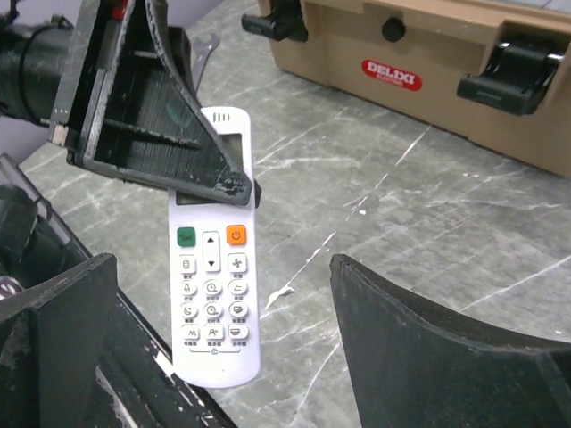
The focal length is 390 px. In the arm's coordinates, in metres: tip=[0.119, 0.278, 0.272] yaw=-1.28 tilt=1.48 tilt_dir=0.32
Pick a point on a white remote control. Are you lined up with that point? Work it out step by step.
White remote control: at (211, 226)
Going straight down, the gripper lands at: (257, 312)
Gap right in the image ≈ -0.017 m
Gap up in the image ≈ 0.038 m
Image right, in the arm's axes = (cos(yaw), sin(yaw)) = (cos(-1.28), sin(-1.28)) = (0.287, -0.958)
Image up, in the arm's axes = (-sin(yaw), cos(yaw)) = (0.958, 0.287)
Move = gap right · image right + gap up · image up = -0.017 · (0.287, -0.958) + 0.038 · (0.958, 0.287) = (0.032, 0.027) m
Target = tip + move = (0.119, 0.278) + (0.032, 0.027) = (0.151, 0.305) m
Distance to move = √(0.032² + 0.027²) = 0.042 m
Lined up (within 0.02 m)? 0.042 ≥ 0.02, so no
